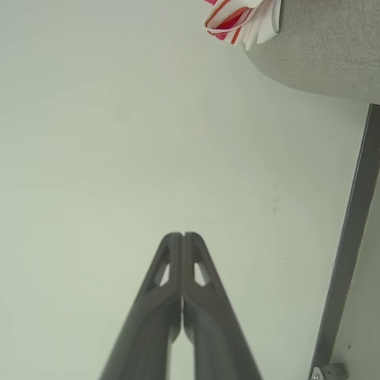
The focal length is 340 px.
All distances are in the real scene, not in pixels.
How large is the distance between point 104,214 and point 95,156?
11.0 cm

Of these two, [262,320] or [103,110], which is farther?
[262,320]

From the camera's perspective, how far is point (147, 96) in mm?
569

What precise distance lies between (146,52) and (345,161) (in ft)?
1.367

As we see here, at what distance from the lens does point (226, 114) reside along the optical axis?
59.8cm

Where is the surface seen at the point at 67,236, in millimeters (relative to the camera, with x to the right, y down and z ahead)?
(-232, 87, 632)

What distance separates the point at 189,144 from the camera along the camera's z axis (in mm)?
607

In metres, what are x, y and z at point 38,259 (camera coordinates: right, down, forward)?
(-0.291, 0.131, 0.638)

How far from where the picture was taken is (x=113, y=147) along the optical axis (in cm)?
58.9

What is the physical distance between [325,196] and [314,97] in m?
0.198

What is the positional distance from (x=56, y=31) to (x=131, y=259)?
0.406 meters

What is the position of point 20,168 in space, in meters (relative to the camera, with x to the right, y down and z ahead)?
(-0.284, -0.036, 0.576)

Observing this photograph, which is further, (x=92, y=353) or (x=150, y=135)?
(x=92, y=353)

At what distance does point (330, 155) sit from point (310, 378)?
2.102 ft

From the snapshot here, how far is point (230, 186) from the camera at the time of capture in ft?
2.119

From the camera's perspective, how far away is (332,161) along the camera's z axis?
0.658m

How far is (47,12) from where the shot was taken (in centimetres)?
50.9

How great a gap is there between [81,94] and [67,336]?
1.670ft

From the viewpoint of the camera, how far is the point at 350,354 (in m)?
0.775

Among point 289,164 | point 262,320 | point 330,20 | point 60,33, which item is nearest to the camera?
point 330,20

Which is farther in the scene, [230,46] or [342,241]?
[342,241]

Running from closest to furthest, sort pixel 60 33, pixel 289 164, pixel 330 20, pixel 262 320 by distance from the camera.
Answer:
pixel 330 20
pixel 60 33
pixel 289 164
pixel 262 320

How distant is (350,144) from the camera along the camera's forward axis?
65.1 cm
